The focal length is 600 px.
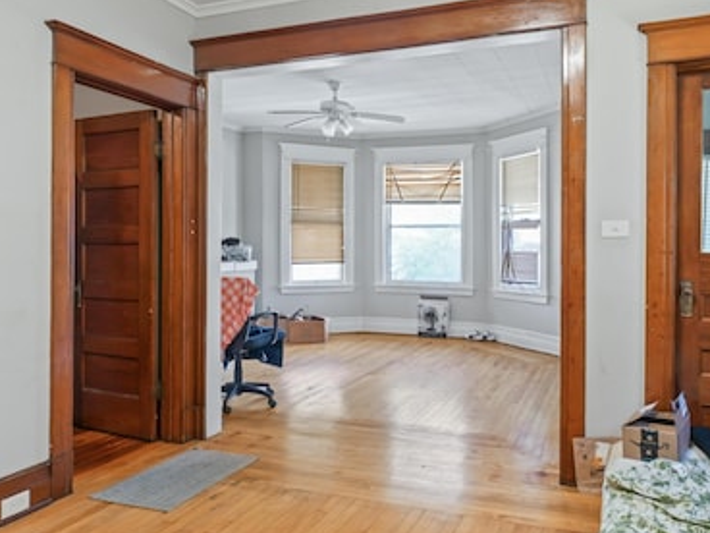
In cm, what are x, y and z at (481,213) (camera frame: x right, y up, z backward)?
(163, 68, -746)

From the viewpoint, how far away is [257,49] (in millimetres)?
3720

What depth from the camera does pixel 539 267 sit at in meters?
6.71

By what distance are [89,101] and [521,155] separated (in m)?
4.62

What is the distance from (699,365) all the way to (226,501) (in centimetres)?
242

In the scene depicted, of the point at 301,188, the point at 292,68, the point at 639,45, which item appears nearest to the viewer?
the point at 639,45

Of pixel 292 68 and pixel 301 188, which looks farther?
pixel 301 188

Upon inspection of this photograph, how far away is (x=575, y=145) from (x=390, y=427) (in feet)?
7.29

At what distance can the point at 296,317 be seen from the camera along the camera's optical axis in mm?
7458

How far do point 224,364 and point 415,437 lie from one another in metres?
1.54

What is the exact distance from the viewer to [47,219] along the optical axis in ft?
9.88

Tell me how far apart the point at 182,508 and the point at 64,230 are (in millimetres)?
1471

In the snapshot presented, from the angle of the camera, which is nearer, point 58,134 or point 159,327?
point 58,134

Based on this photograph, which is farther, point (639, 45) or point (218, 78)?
point (218, 78)

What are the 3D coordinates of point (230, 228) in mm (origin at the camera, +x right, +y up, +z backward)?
(-1535, 483, -7604)

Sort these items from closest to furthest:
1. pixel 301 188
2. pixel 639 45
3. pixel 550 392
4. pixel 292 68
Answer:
pixel 639 45
pixel 292 68
pixel 550 392
pixel 301 188

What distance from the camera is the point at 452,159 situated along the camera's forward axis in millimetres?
7600

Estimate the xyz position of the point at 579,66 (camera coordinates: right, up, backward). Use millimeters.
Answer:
(1146, 1016, -2906)

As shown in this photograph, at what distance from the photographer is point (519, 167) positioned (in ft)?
22.8

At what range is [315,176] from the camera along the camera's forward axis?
26.1 ft

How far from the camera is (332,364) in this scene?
6.17 m

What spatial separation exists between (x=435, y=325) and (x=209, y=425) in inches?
165

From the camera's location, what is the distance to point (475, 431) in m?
3.92
